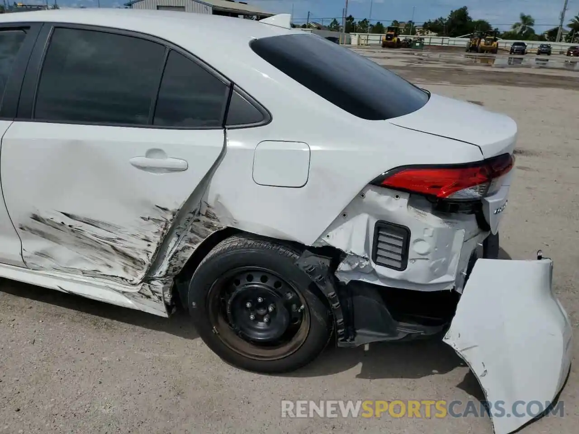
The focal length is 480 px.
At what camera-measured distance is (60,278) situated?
2844 mm

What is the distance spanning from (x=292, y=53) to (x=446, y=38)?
229ft

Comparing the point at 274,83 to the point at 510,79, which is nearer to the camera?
the point at 274,83

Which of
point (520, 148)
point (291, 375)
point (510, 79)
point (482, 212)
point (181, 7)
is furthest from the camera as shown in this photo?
point (181, 7)

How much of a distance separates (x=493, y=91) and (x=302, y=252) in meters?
14.6

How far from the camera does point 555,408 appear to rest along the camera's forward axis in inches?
94.7

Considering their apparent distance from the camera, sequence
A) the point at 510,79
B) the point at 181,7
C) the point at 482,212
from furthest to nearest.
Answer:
the point at 181,7 → the point at 510,79 → the point at 482,212

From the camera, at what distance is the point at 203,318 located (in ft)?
8.46

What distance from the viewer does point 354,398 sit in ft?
8.13

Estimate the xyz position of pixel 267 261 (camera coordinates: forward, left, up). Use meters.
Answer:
(2.34, 0.11, -0.22)

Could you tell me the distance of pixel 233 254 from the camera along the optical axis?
2377 mm

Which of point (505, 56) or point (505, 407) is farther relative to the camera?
point (505, 56)

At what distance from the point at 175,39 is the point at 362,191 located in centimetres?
122

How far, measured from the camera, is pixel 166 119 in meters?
2.41

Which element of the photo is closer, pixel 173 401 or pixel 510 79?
pixel 173 401

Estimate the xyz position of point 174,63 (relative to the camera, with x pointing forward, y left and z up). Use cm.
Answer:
(241, 58, 77)

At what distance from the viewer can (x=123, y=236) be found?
257 centimetres

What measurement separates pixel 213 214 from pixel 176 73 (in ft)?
2.43

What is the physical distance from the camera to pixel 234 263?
239cm

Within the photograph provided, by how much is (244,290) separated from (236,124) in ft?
2.78

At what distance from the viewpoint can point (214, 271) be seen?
8.00 ft

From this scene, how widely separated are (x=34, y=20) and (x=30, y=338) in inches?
73.2

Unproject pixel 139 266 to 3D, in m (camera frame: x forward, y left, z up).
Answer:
(2.62, 0.82, -0.27)
